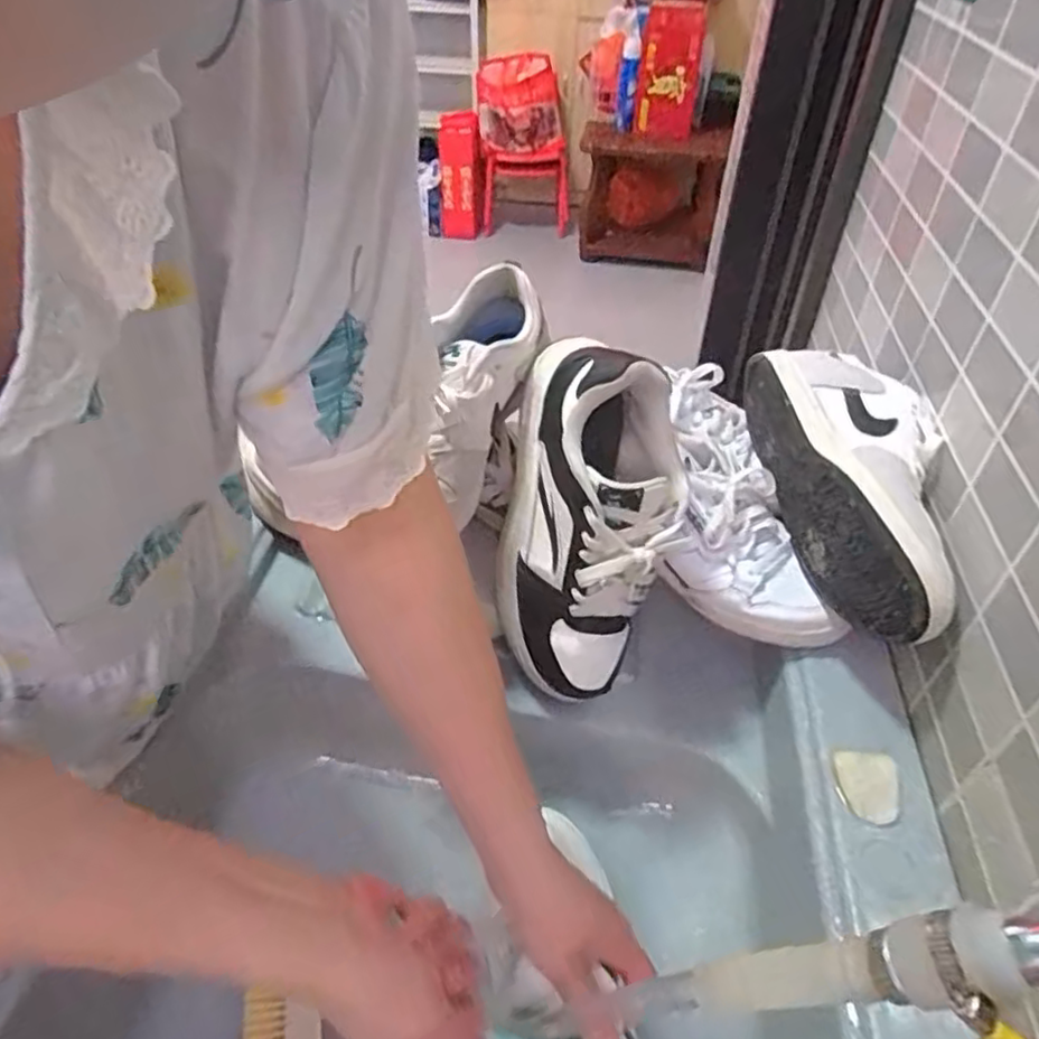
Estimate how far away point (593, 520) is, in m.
0.495
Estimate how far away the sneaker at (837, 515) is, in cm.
54.5
